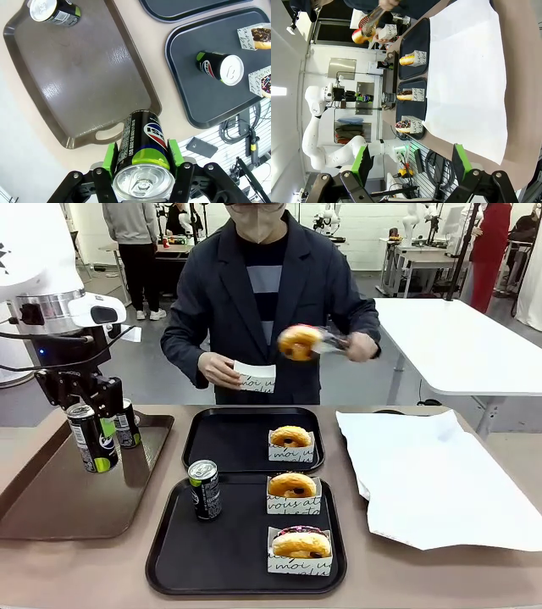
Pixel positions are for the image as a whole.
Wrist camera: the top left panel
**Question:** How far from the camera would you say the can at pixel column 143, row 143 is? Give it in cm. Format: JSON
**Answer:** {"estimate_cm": 12.1}

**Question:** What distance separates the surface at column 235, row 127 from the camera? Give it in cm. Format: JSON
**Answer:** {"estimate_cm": 58.3}

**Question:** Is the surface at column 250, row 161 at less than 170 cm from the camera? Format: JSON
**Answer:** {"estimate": true}

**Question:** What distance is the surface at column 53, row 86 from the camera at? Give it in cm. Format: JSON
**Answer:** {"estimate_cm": 33.4}

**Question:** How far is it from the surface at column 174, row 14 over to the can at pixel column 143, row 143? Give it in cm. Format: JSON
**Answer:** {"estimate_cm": 28.8}

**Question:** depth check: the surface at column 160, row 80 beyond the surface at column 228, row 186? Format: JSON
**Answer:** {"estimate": true}

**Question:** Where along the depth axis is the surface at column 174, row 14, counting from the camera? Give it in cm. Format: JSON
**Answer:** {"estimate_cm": 27.7}

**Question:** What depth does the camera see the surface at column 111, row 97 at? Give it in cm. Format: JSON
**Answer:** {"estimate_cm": 35.2}

